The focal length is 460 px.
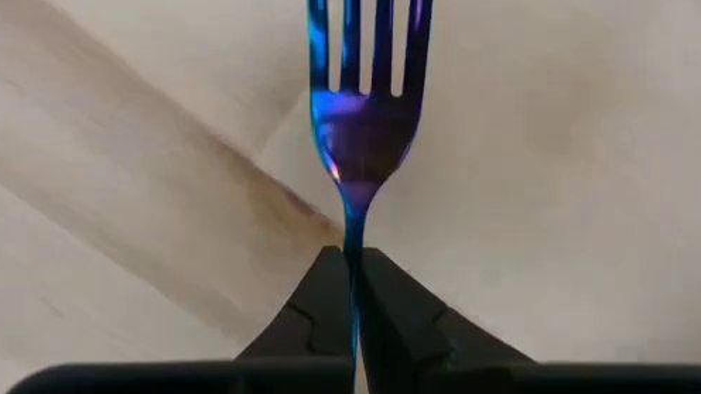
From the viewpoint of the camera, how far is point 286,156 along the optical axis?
12.0 centimetres

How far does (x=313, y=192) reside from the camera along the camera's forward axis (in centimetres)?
12.2

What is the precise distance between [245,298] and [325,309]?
2.44 inches

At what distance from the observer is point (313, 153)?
12.0 centimetres

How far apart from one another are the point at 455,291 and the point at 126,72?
10.6 centimetres

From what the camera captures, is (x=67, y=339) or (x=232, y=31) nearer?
(x=232, y=31)

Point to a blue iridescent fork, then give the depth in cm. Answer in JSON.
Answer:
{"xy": [363, 100], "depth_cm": 9.9}

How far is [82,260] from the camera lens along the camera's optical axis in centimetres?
12.6

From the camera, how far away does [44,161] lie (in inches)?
4.65

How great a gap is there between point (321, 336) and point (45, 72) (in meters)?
0.103

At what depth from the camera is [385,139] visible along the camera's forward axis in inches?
3.95

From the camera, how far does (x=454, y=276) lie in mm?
129

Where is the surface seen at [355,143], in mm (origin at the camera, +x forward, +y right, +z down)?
(100, 1, -12)

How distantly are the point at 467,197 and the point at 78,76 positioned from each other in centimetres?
10.6

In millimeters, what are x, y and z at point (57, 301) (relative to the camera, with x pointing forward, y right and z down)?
(129, -86, 31)

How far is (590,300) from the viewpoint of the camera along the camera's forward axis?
0.131m
